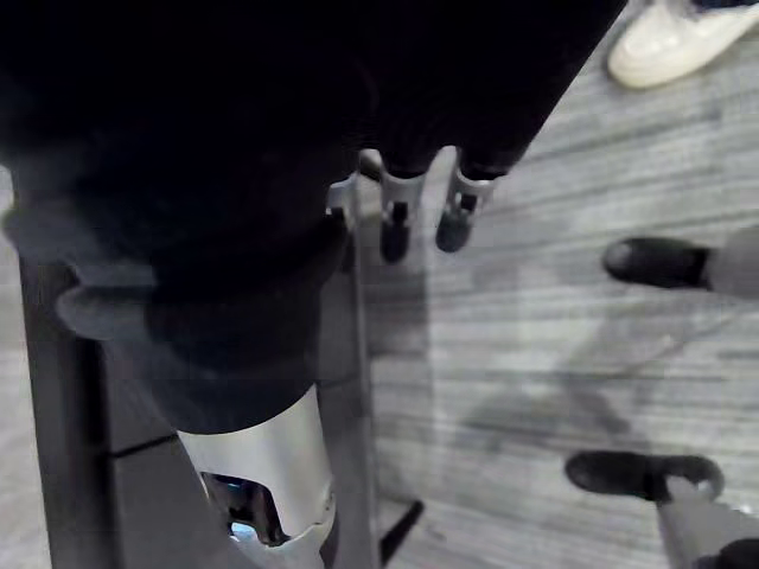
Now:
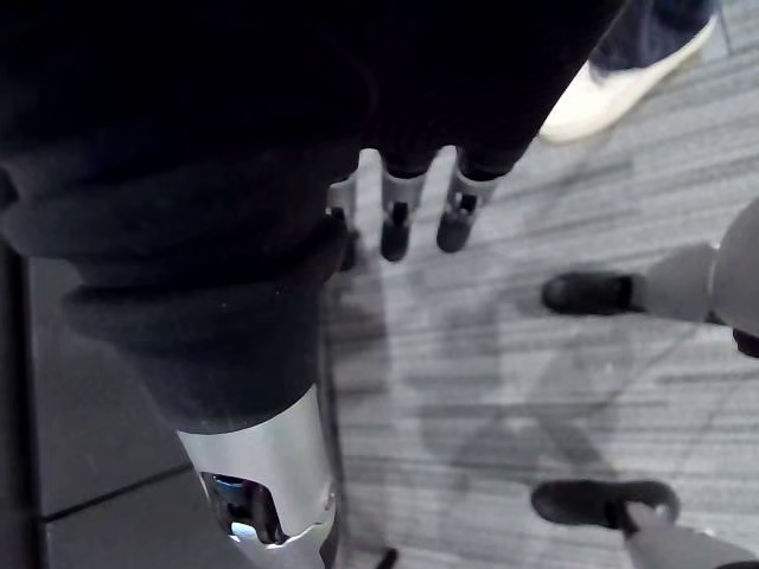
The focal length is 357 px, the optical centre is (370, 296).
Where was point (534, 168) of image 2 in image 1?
[606, 116]
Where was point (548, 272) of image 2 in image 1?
[613, 233]
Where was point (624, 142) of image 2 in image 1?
[713, 90]
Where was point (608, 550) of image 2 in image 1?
[641, 519]
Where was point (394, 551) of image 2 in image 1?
[421, 504]
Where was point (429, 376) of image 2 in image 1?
[469, 338]
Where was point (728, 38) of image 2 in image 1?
out of view
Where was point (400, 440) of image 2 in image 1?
[433, 401]
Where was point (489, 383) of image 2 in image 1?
[532, 350]
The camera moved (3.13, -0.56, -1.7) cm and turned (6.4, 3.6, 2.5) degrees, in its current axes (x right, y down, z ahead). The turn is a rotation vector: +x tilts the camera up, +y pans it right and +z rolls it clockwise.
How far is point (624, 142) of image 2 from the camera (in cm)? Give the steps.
Same point in image 1: (713, 90)
Lens distortion: too large to triangulate
Estimated depth ≈ 52.2 cm
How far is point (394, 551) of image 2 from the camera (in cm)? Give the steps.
Same point in image 1: (421, 504)
Lens distortion: small
With the camera's turn undone = (421, 504) rotated by (-6.4, -3.6, -2.5) degrees = (412, 557)
Parallax in x = 412 − 394 = 18 px
Pixels from centre = 412 − 370 = 42 px
Depth = (focal length × move right − pixels from centre × move ahead) ÷ parallax = (357 × 3.13 − 42 × (-1.7)) ÷ 18 = (1117.41 − (-71.4)) ÷ 18 = 1188.81 ÷ 18 = 66.0 cm
